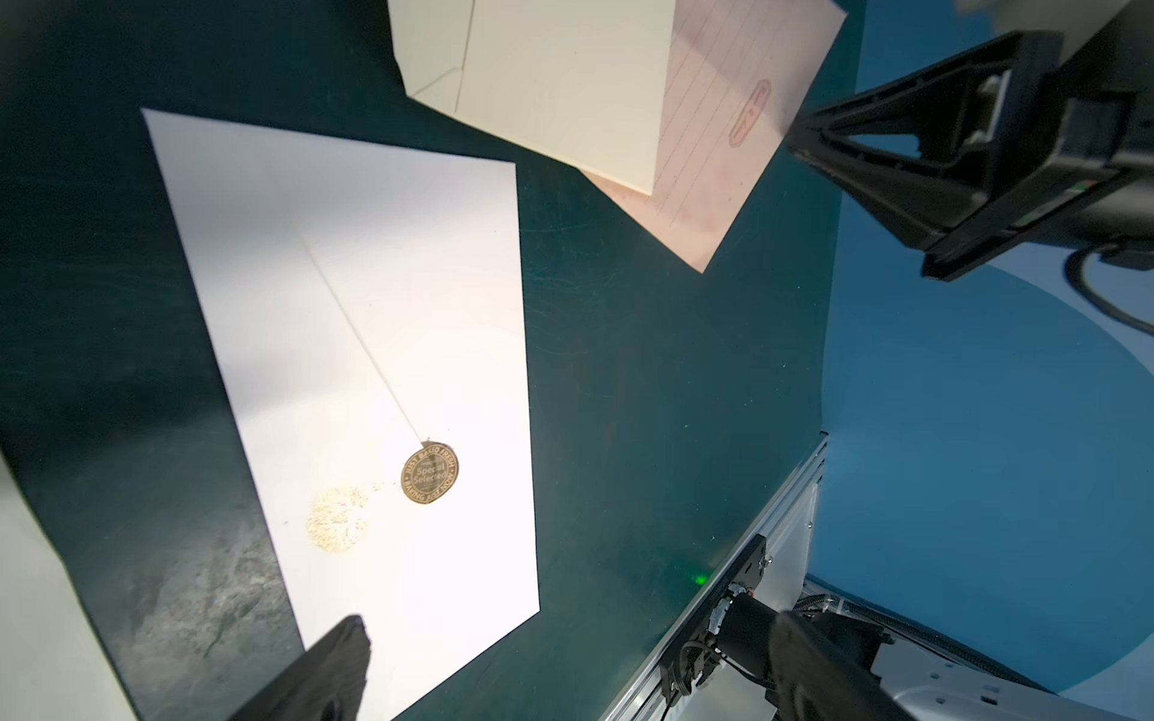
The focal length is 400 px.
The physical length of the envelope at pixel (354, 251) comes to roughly 8.7 inches.
